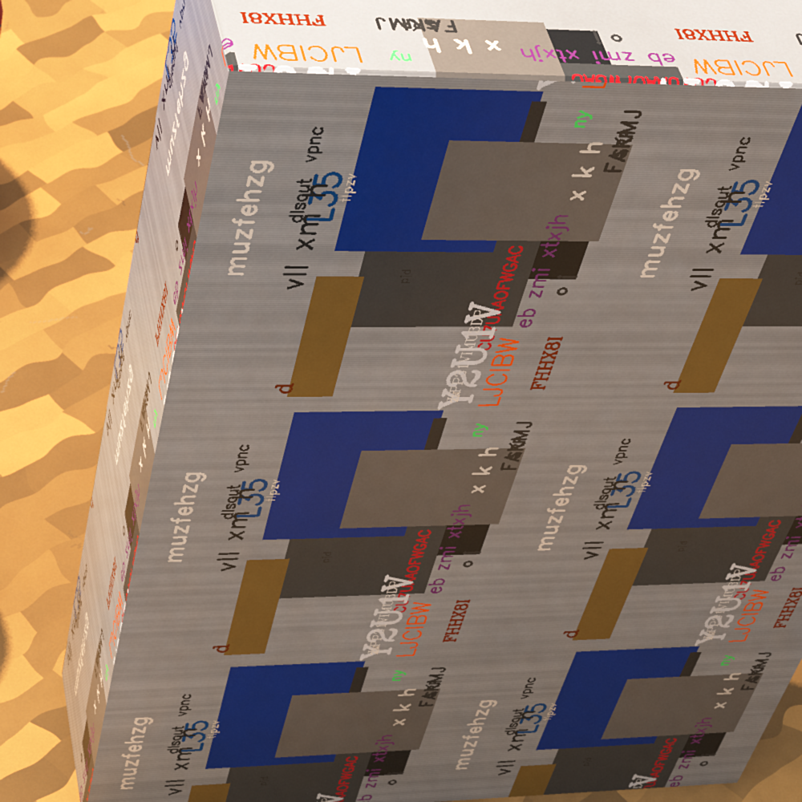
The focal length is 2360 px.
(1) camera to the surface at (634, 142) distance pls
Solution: 50.8 cm
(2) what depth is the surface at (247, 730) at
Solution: 63.7 cm
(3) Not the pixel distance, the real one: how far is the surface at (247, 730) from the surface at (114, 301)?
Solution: 21.4 cm
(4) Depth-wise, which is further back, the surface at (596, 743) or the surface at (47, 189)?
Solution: the surface at (47, 189)
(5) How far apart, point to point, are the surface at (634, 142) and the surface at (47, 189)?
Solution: 37.2 cm
